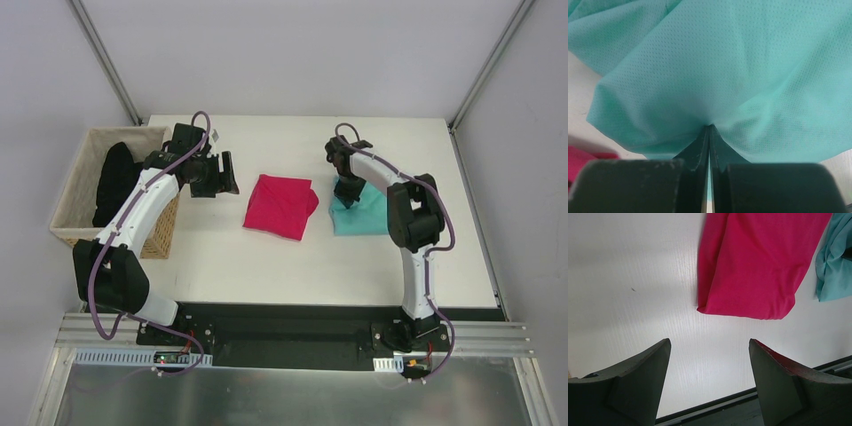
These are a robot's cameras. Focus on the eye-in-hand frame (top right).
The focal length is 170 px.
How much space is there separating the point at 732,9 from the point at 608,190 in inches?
4.47

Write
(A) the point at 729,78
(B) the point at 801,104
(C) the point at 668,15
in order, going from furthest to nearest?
(B) the point at 801,104 → (A) the point at 729,78 → (C) the point at 668,15

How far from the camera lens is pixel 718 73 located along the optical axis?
12.6 centimetres

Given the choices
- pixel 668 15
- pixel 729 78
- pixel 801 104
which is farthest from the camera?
pixel 801 104

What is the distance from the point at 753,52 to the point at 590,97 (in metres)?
0.125

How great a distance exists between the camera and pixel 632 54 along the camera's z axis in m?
0.113

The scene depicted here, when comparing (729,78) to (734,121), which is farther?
(734,121)

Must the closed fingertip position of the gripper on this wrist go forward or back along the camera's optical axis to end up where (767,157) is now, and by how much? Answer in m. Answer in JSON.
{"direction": "forward", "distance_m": 0.022}

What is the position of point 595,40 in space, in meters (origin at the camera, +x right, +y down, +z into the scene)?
(-0.074, -0.044, 0.110)

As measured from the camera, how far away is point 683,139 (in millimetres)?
156

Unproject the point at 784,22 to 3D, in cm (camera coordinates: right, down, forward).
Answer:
(4.9, -5.7, 11.3)

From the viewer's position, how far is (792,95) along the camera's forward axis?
0.147m

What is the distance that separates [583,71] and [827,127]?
20.6 cm

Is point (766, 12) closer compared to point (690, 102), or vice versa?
point (766, 12)

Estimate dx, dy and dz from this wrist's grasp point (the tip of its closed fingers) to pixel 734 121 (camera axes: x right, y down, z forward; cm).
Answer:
(2.3, -0.6, 0.9)

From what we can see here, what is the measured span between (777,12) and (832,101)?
92mm

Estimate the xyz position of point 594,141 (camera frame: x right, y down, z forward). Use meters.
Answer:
(-0.103, 0.029, 0.151)

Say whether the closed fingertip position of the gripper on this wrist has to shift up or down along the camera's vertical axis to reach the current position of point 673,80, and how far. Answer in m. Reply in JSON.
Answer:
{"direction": "up", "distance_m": 0.038}

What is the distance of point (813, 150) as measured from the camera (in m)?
0.171

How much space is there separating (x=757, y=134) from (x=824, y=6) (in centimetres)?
10.7

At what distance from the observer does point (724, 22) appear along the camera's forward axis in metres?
0.110

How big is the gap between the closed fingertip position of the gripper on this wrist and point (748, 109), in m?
0.038

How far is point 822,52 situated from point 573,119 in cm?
20.0

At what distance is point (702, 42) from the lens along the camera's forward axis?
0.377ft

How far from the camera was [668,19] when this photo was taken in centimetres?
10.6

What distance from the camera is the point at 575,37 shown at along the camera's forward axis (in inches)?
4.13
